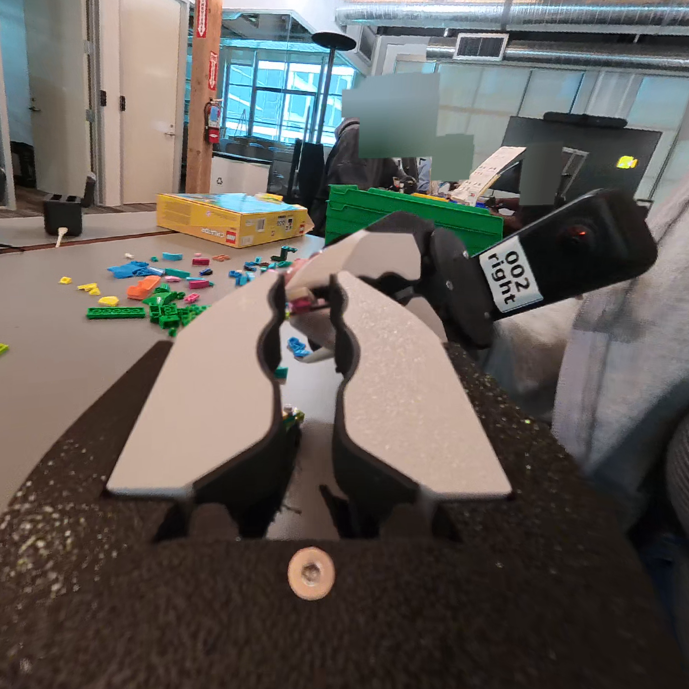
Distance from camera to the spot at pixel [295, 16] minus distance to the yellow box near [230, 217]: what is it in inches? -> ~137.2 inches.
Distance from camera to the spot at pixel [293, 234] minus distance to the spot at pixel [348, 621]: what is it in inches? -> ~30.1 inches.
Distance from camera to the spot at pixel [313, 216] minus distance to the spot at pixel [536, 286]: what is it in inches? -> ~72.8 inches.
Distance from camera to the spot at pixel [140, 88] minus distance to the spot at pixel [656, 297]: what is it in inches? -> ~146.0 inches.
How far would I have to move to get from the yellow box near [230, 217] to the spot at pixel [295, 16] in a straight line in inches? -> ~199.3 inches.
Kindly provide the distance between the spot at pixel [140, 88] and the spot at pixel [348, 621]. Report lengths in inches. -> ~213.7 inches.
